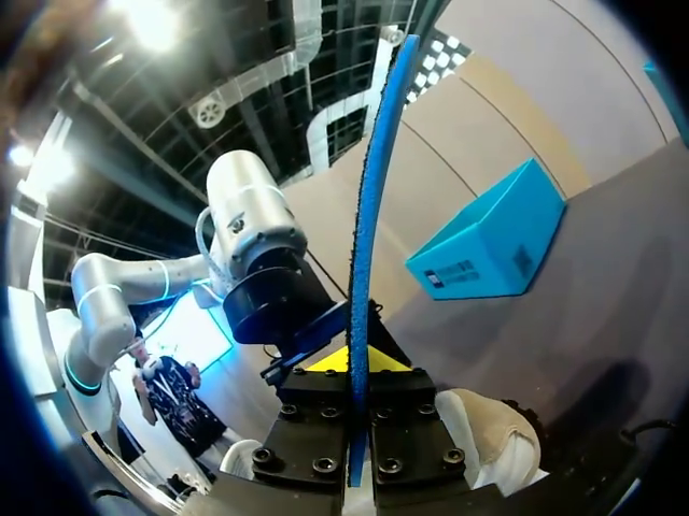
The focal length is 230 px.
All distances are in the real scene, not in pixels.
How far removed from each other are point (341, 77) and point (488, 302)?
19.743 feet

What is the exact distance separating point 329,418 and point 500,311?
1.161 feet

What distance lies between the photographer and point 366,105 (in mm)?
5148

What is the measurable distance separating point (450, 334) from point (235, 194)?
416 millimetres

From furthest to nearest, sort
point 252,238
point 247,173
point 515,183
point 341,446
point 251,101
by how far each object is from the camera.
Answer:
point 251,101
point 515,183
point 247,173
point 252,238
point 341,446

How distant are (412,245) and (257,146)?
16.021 feet

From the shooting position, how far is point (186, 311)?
5.111 ft

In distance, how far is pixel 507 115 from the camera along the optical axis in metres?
1.45

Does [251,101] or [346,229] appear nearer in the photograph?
[346,229]

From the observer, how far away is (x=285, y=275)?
0.501ft

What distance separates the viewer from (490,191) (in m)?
0.54

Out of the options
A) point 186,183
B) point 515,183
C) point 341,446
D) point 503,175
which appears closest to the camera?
point 341,446

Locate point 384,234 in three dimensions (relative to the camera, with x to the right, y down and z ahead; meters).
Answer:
(0.206, -0.246, 1.866)

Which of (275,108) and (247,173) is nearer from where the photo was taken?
(247,173)

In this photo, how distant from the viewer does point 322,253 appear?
1637mm

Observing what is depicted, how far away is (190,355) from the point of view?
1.44 m

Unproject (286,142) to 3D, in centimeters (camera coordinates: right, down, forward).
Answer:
(-190.0, -317.8, 506.8)

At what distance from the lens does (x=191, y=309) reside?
1.58m

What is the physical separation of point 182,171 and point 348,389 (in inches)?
234.90

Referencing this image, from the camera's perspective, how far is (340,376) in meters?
0.08

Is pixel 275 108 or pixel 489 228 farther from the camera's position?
pixel 275 108

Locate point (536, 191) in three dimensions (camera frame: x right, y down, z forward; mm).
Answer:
(358, -147, 339)

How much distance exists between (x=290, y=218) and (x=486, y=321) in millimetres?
336
